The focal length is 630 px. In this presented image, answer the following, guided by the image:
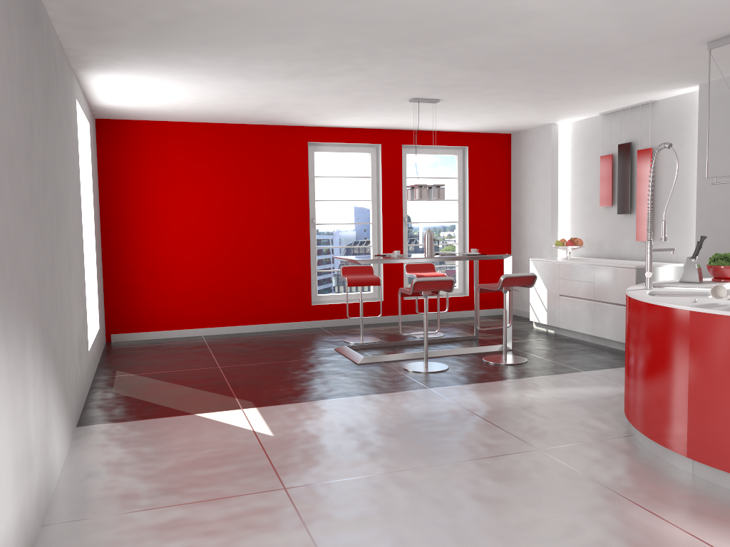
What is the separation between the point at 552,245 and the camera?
326 inches

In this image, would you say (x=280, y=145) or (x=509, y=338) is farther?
(x=280, y=145)

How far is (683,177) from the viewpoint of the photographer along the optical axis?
6451 mm

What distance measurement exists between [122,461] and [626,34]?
4.25 m

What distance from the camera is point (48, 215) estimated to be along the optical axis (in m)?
3.41

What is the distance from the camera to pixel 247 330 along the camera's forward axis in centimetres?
796

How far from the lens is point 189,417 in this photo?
14.5 feet

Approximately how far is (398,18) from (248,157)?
426 centimetres

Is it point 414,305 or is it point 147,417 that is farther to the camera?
point 414,305

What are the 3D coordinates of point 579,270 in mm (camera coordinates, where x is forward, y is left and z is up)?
(7007, -2374, 36)

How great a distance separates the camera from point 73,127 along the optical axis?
490 centimetres

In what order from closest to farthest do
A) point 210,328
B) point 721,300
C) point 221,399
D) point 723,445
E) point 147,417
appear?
point 723,445, point 721,300, point 147,417, point 221,399, point 210,328

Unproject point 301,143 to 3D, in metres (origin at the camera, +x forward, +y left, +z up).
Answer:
(8.06, 0.80, 1.66)

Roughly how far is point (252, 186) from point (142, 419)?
4.07 metres

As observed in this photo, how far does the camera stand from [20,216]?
2.64 m

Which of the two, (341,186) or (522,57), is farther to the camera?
(341,186)

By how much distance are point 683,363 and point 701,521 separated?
2.68ft

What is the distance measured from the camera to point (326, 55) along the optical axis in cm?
476

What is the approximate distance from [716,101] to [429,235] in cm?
291

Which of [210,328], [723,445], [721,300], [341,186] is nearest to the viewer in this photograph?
[723,445]

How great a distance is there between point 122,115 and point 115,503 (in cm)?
517

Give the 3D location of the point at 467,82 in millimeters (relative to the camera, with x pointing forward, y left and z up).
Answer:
(5750, -931, 1735)

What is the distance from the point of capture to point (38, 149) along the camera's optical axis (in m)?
3.17
